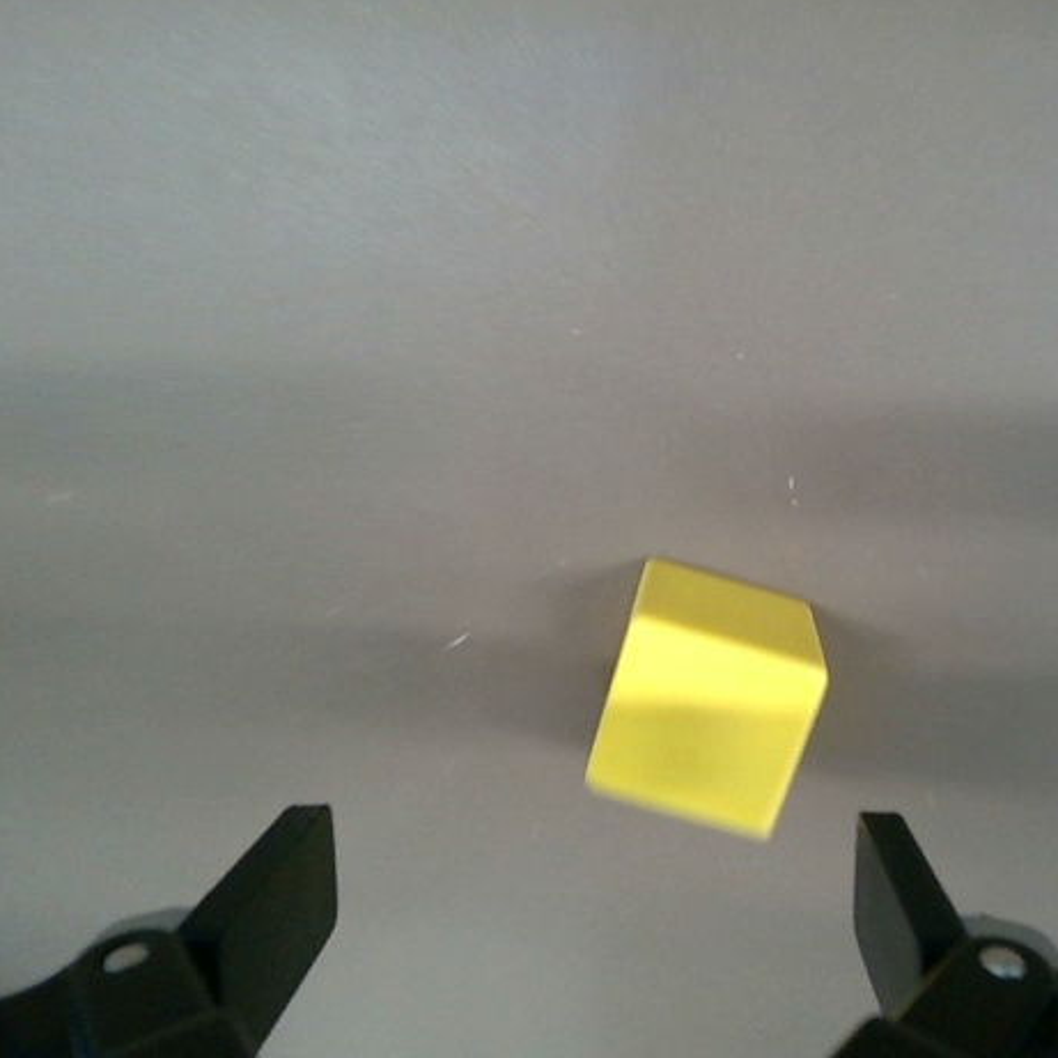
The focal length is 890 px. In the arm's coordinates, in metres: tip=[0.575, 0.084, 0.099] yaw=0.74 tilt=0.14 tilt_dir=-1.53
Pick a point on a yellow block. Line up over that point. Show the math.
Yellow block: pixel (708, 698)
Spot straight below the gripper: (637, 699)
Offset right in the picture ≈ 0.018 m
Offset up in the picture ≈ 0.000 m
Picture right, in the arm's axes = (cos(yaw), sin(yaw)) = (cos(0.74), sin(0.74)) = (0.738, 0.674)
Picture up, in the arm's axes = (-sin(yaw), cos(yaw)) = (-0.674, 0.738)
Move = offset right × picture right + offset up × picture up = 0.018 × (0.738, 0.674) + 0.000 × (-0.674, 0.738) = (0.013, 0.012) m
New position = tip + move = (0.575, 0.084) + (0.013, 0.012) = (0.588, 0.096) m
Distance to move = √(0.013² + 0.012²) = 0.018 m
Lined up before moving (within 0.02 m)? 0.018 < 0.02, so yes
